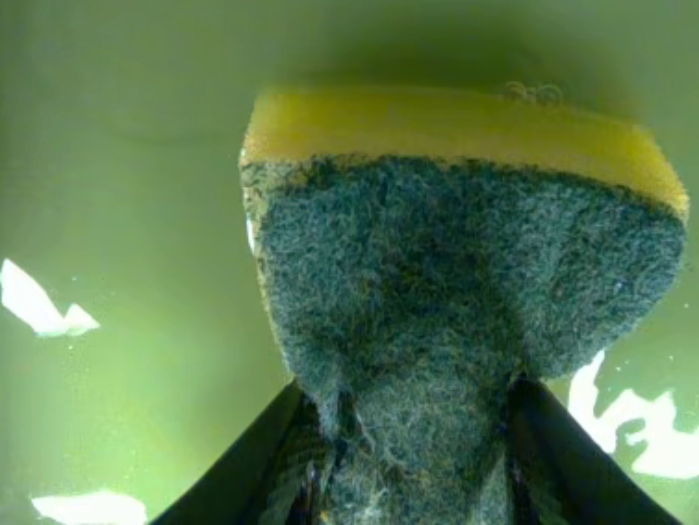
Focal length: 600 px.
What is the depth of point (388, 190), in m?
0.07
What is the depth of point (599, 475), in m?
0.07
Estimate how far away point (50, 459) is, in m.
0.12
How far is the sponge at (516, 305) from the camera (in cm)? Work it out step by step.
Actual size: about 5.0 cm
Edge pixels: (264, 305), (655, 305)
Size in pixels = 655 - 264 = 391 px
Distance = focal length * actual size / size in pixels = 600 * 5.0 / 391 = 7.7 cm
